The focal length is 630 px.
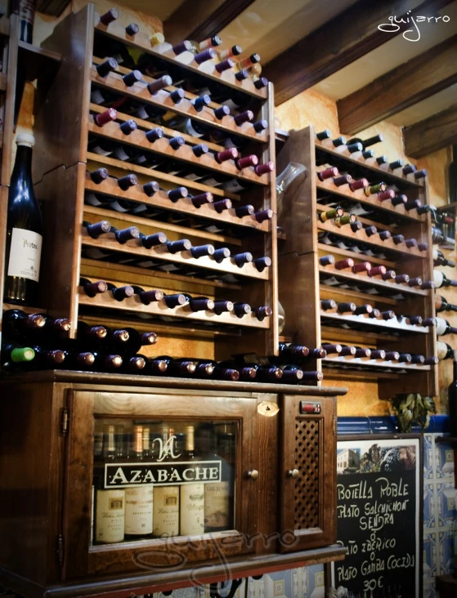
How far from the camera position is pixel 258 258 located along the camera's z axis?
246cm

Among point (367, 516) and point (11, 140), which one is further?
point (367, 516)

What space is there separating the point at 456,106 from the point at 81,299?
268 centimetres

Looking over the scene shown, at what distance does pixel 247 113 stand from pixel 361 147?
811 millimetres

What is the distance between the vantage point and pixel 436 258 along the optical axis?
361 centimetres

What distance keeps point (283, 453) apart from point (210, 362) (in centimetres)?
40

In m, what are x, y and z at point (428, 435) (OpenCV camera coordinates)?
(1.14, 0.78, 3.58)

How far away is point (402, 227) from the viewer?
11.2ft

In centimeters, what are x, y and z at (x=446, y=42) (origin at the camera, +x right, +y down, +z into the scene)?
(106, -124, 306)

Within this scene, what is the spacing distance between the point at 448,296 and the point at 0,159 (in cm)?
294

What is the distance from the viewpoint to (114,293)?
2.00 meters

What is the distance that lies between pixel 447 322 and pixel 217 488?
219 centimetres

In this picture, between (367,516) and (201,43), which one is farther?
(367,516)

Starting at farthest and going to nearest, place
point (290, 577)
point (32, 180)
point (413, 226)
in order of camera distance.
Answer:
1. point (413, 226)
2. point (290, 577)
3. point (32, 180)

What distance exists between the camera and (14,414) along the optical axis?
184 cm

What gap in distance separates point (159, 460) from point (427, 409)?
1918 mm

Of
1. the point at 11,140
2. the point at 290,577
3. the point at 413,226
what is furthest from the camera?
the point at 413,226

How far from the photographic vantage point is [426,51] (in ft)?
10.3

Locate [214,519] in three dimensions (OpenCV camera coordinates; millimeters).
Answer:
(-44, 695, 1978)

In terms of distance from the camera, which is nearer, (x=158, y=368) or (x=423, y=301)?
(x=158, y=368)

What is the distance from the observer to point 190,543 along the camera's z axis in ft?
6.18

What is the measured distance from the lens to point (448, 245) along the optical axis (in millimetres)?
3887

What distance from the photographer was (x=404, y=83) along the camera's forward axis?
321 cm
